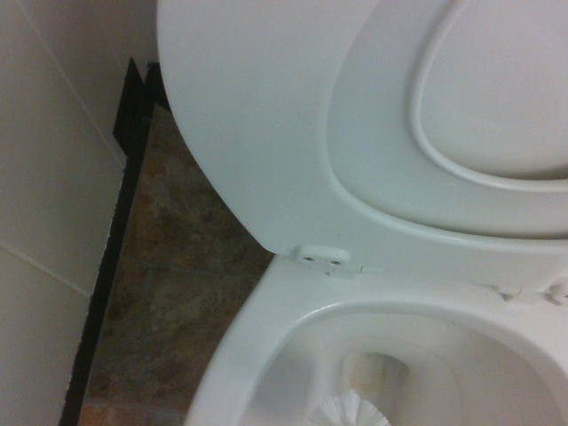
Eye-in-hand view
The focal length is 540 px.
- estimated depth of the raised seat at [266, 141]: 10.3 inches
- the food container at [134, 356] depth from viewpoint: Can't see any food container
